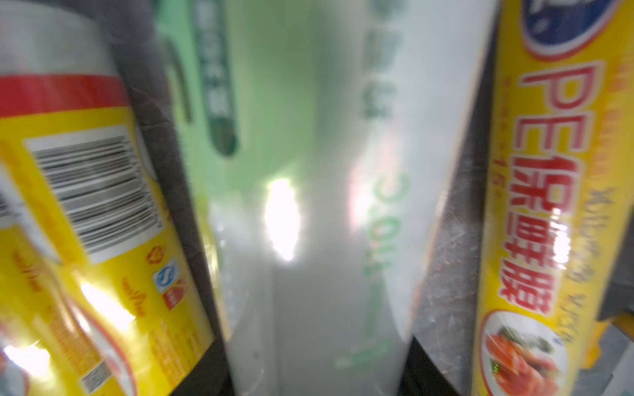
Between point <166, 171> and point <59, 241>, what's closest to the camera? -> Point <59, 241>.
Between point <525, 348> and point <103, 270>, what's closest to the camera? -> Point <103, 270>.
What's the depth to point <141, 247>? -> About 84 millimeters.
Say the depth of point <509, 119>. -> About 84 millimeters.
i need the depth for point <547, 270> -> About 85 millimeters.
In three-dimensional space, how far apart are point <547, 270> and point <166, 171>? -> About 164 millimeters.
